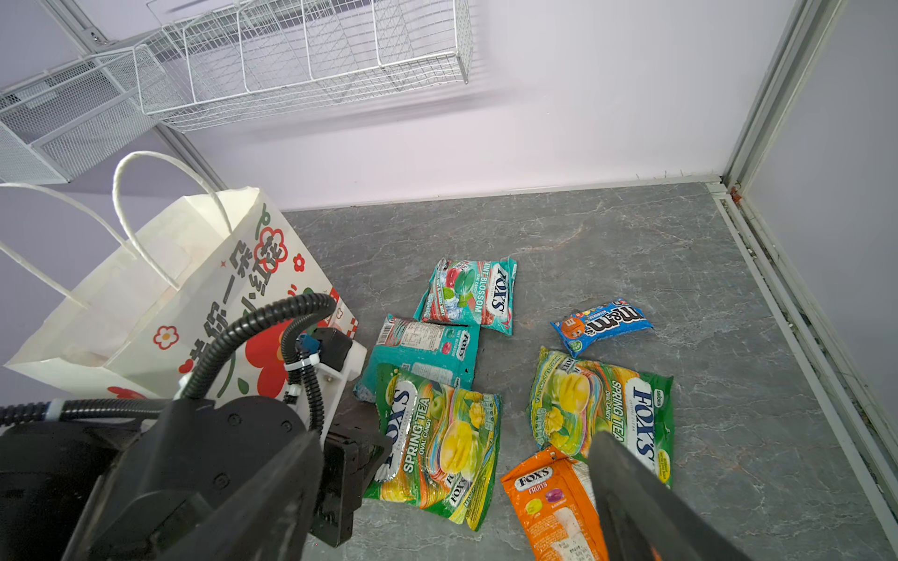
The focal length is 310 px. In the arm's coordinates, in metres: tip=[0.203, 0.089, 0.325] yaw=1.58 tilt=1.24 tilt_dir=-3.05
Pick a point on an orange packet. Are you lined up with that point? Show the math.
Orange packet: at (547, 485)
Spot straight below the gripper: (523, 547)
Error right in the image ≈ 0.033 m
Error up in the image ≈ 0.044 m
Image right, in the arm's axes = (cos(yaw), sin(yaw)) = (cos(1.58), sin(1.58)) = (-0.009, 1.000)
Image up, in the arm's axes = (-sin(yaw), cos(yaw)) = (-1.000, -0.009)
Move = error right * image right + error up * image up = 0.033 * (-0.009, 1.000) + 0.044 * (-1.000, -0.009) = (-0.044, 0.033) m
New position = tip + move = (0.203, 0.089) + (-0.044, 0.033) = (0.159, 0.122) m
Distance to move = sqrt((-0.044)^2 + 0.033^2) = 0.055 m
Lined up (within 0.02 m)? 0.055 >= 0.02, so no
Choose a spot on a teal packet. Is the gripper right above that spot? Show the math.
Teal packet: at (469, 295)
Spot straight below the gripper: (523, 547)
Error right in the image ≈ -0.034 m
Error up in the image ≈ 0.280 m
Image right, in the arm's axes = (cos(yaw), sin(yaw)) = (cos(1.58), sin(1.58)) = (-0.009, 1.000)
Image up, in the arm's axes = (-sin(yaw), cos(yaw)) = (-1.000, -0.009)
Move = error right * image right + error up * image up = -0.034 * (-0.009, 1.000) + 0.280 * (-1.000, -0.009) = (-0.280, -0.037) m
New position = tip + move = (0.203, 0.089) + (-0.280, -0.037) = (-0.077, 0.052) m
Distance to move = sqrt((-0.280)^2 + (-0.037)^2) = 0.282 m
Lined up (within 0.02 m)? 0.282 >= 0.02, so no
